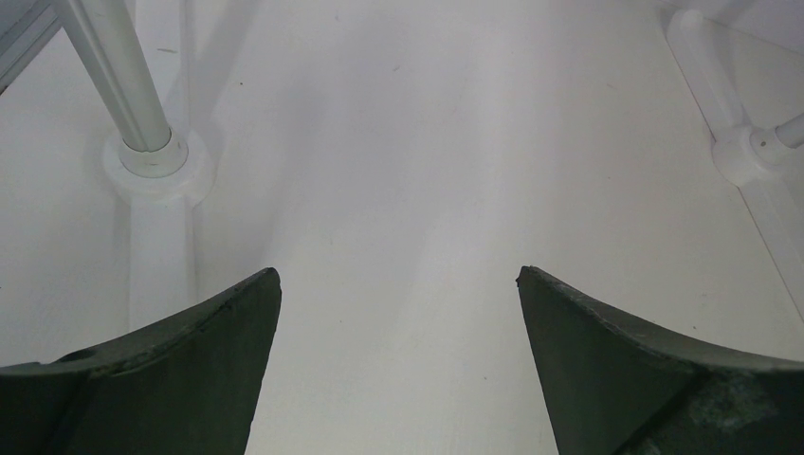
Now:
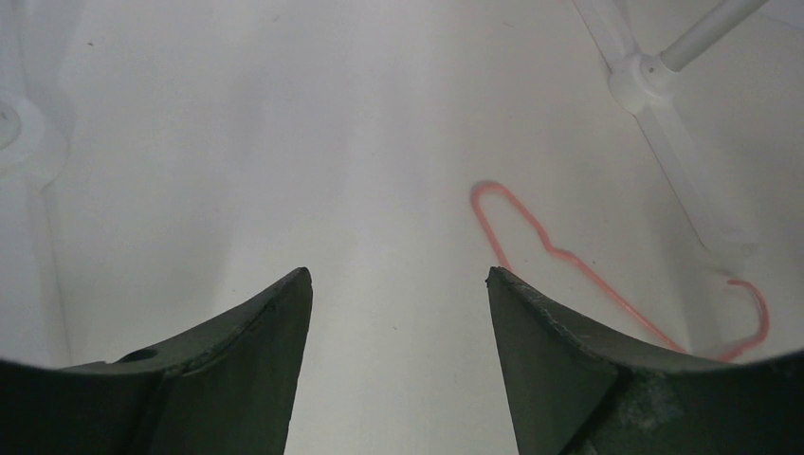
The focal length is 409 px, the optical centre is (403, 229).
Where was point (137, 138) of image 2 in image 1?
[270, 169]
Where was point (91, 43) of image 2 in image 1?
[242, 82]
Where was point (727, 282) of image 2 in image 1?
out of view
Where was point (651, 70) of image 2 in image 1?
[763, 144]
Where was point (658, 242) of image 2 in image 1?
[759, 325]
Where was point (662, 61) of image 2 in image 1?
[776, 135]
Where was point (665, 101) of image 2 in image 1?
[775, 177]
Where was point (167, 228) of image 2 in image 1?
[288, 254]
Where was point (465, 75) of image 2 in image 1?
[566, 133]
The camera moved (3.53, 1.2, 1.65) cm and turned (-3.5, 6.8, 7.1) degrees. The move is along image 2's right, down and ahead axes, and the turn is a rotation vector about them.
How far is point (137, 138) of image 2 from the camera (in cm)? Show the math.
Same point in image 1: (270, 169)
Lens distortion: small
Without the rotation = (270, 169) rotated by (3.5, -6.8, -7.1) degrees = (204, 161)
Parallax in x = 204 - 137 = 67 px
Pixels from centre = 204 - 403 = -199 px
Depth = (focal length * move right - pixels from centre * move ahead) / parallax = (409 * 3.53 - (-199) * 1.65) / 67 = (1443.77 - (-328.35)) / 67 = 1772.12 / 67 = 26.4 cm
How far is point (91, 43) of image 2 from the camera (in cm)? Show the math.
Same point in image 1: (242, 82)
Lens distortion: small
Without the rotation = (242, 82) rotated by (3.5, -6.8, -7.1) degrees = (158, 69)
Parallax in x = 158 - 91 = 67 px
Pixels from centre = 158 - 403 = -245 px
Depth = (focal length * move right - pixels from centre * move ahead) / parallax = (409 * 3.53 - (-245) * 1.65) / 67 = (1443.77 - (-404.25)) / 67 = 1848.02 / 67 = 27.6 cm
